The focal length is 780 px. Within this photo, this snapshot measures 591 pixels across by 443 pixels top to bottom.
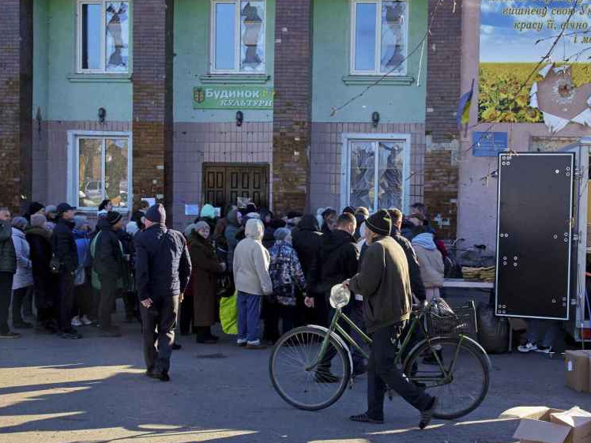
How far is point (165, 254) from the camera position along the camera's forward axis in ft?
28.0

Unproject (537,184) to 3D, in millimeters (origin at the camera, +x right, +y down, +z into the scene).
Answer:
(3117, -478, 9956)

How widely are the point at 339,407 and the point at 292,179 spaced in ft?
31.0

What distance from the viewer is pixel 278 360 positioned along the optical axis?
7651 mm

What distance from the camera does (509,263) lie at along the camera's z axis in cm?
1011

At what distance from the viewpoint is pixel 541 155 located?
9.95 m

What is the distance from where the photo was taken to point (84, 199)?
59.7ft

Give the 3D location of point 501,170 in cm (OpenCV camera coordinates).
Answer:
(268, -66, 1009)

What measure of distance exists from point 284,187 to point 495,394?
9200mm

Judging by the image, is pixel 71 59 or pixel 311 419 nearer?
pixel 311 419

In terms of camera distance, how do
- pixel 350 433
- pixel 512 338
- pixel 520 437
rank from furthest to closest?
pixel 512 338
pixel 350 433
pixel 520 437

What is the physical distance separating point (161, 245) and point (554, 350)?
17.9 feet

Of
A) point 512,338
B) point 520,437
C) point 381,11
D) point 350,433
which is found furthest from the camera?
point 381,11

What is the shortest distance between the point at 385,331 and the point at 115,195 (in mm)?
12301

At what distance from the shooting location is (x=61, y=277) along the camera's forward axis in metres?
11.4

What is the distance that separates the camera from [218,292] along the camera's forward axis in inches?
440

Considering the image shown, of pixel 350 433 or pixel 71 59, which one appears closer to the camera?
pixel 350 433

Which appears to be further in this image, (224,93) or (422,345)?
(224,93)

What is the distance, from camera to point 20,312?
1173cm

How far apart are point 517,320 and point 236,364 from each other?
12.7ft

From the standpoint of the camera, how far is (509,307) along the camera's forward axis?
10.1 metres

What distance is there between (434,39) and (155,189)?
22.2 ft

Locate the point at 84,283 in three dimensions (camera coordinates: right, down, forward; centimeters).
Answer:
(-319, 93, 1203)
